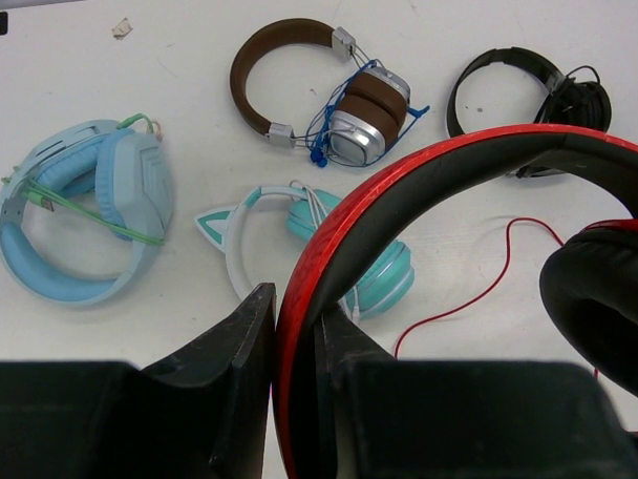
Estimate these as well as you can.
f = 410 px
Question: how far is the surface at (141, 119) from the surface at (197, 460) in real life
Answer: ~459 mm

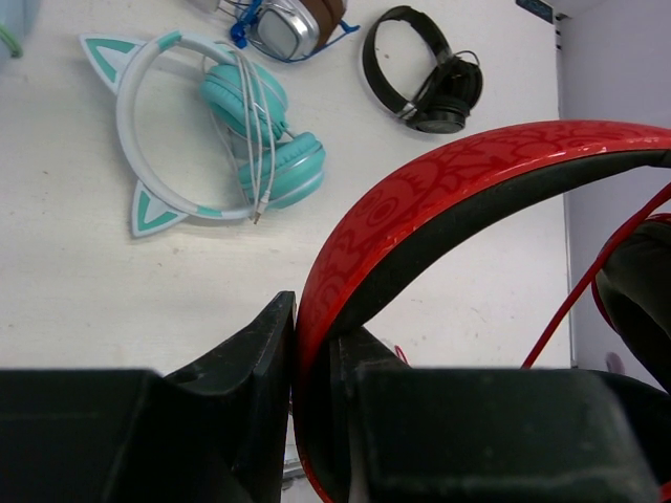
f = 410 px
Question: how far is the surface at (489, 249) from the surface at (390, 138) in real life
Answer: ~230 mm

